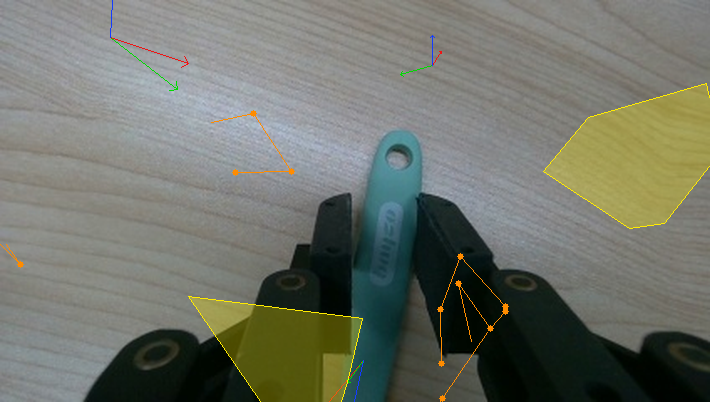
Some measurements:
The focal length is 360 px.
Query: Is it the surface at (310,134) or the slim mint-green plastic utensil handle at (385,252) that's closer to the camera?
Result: the slim mint-green plastic utensil handle at (385,252)
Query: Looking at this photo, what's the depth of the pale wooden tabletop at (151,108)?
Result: roughly 0.117 m
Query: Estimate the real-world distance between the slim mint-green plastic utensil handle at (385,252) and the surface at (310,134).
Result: roughly 0.047 m
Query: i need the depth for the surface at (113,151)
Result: roughly 0.117 m
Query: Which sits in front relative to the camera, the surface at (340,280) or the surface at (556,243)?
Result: the surface at (340,280)
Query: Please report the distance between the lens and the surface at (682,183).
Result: roughly 0.116 m
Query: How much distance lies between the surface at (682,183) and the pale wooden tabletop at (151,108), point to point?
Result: roughly 0.173 m
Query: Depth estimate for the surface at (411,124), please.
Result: roughly 0.117 m
